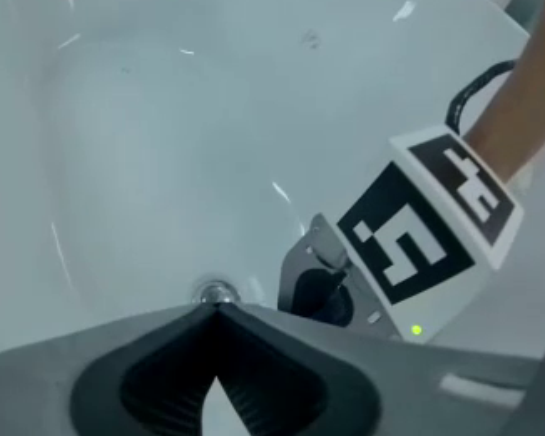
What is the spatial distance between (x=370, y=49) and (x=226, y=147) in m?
0.29

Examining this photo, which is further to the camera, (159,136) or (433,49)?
(159,136)

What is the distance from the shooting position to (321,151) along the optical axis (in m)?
0.40

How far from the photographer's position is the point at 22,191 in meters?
0.24

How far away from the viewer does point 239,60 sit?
1.561ft

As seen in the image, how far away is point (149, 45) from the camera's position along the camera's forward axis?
19.74 inches

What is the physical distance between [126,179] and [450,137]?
41.5 cm

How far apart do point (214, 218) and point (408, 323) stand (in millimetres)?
319

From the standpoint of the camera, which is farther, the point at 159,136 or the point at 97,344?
the point at 159,136

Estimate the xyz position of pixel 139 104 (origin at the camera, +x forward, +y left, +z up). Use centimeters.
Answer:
(43.2, 26.7, 23.3)

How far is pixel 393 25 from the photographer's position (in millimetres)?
291

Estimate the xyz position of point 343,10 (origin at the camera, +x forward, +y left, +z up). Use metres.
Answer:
(0.328, -0.130, 0.324)

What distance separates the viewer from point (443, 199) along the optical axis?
87mm

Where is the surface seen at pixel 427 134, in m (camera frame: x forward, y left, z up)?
(0.112, -0.076, 0.038)

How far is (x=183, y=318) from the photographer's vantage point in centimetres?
9.1

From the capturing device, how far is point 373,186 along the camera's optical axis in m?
0.11

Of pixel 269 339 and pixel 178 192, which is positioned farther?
pixel 178 192

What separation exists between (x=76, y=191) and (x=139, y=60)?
1.260ft

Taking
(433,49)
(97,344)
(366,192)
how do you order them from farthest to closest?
1. (433,49)
2. (366,192)
3. (97,344)

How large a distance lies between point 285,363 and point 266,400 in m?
0.02

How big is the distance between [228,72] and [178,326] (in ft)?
1.81

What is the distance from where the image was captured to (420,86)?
0.956 ft

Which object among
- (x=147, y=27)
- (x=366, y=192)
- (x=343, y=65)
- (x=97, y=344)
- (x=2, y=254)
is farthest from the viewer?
(x=147, y=27)
